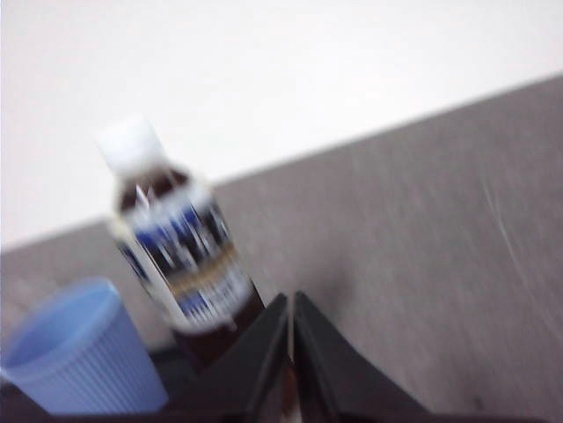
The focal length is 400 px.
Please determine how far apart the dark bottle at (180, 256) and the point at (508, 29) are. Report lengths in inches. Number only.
25.8
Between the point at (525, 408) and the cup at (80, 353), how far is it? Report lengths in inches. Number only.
10.5
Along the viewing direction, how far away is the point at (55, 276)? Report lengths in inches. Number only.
24.5
